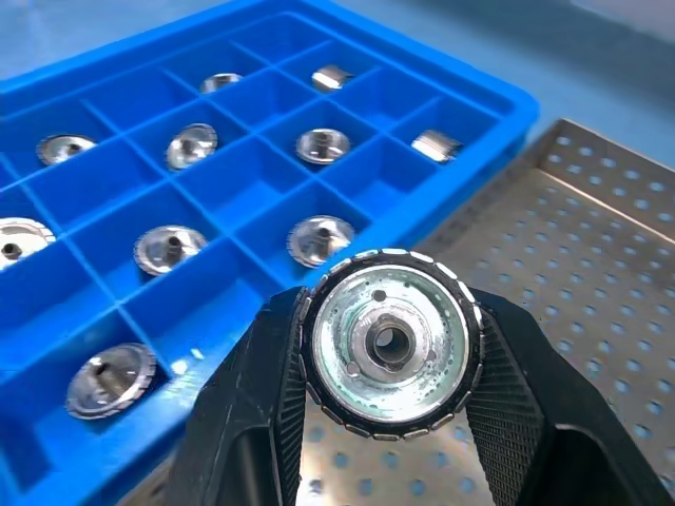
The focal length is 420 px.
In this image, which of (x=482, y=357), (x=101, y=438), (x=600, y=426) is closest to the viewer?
(x=600, y=426)

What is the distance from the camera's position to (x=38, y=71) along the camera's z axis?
0.803 ft

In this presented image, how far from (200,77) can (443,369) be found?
288 mm

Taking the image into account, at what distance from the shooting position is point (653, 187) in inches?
9.81

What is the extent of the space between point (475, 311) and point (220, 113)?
0.222 m

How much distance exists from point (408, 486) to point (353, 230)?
0.403ft

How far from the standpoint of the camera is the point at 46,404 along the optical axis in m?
0.177

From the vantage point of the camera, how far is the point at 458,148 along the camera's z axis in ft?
0.840

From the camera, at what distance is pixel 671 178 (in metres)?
0.242

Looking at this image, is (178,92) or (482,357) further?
(178,92)

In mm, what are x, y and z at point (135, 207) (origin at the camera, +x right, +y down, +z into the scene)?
(-102, -24, 214)

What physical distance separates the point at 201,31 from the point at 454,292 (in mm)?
282

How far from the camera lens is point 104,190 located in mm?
245

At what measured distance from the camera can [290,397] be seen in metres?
0.069

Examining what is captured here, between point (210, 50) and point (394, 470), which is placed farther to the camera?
point (210, 50)

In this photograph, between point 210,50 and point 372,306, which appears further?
point 210,50

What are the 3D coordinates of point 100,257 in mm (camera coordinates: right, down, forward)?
(-121, 2, 216)

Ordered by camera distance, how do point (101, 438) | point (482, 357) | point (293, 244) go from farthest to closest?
point (293, 244)
point (101, 438)
point (482, 357)

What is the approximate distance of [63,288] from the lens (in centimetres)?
21.0

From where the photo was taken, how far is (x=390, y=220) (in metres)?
0.194

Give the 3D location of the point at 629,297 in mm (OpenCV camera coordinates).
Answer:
(167, 25, 231)
